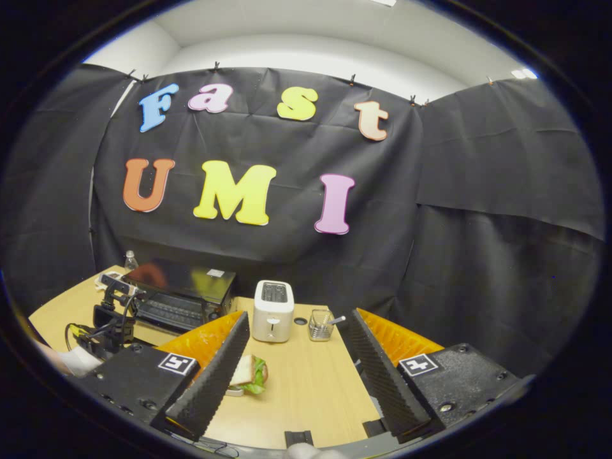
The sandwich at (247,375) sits 38.2 cm from the camera.
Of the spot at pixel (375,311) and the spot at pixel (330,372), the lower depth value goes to the spot at pixel (330,372).
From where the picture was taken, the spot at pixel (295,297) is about 93.6 cm away.
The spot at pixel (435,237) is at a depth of 79.8 cm.
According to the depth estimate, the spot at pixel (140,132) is 70.8 cm from the camera.
